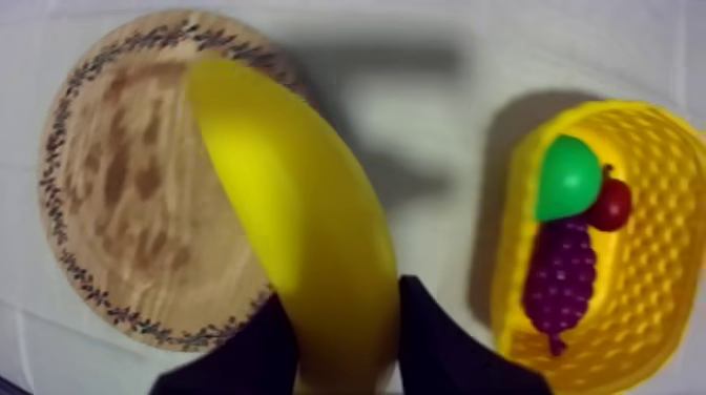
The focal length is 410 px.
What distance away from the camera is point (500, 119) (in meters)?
0.323

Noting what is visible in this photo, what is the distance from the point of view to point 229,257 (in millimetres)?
332

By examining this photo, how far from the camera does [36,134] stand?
1.058 feet

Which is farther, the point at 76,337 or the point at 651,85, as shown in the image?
the point at 76,337

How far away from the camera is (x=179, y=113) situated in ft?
1.043

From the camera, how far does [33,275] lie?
0.342 m

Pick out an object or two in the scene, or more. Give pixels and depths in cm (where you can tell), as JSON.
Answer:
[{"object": "round wooden board", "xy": [126, 190], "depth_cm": 32.7}, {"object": "small red fruit", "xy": [611, 205], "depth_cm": 29.2}, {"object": "basket", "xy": [641, 347], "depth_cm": 27.9}, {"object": "banana", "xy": [305, 230]}, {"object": "green pear", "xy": [567, 177], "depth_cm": 26.7}]

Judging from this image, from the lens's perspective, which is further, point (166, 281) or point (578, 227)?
point (166, 281)

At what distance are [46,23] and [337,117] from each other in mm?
341

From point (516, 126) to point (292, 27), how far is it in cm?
20.4

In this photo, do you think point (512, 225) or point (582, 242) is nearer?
point (512, 225)

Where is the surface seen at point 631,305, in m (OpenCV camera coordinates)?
(0.249, 0.099, 0.312)

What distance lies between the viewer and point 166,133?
32.0cm

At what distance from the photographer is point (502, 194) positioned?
1.086 feet

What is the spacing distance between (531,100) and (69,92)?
1.397ft

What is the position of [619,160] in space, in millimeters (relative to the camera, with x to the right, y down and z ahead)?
(235, -36, 323)

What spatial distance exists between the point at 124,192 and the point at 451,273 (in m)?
0.302

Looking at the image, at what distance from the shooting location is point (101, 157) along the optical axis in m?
0.323
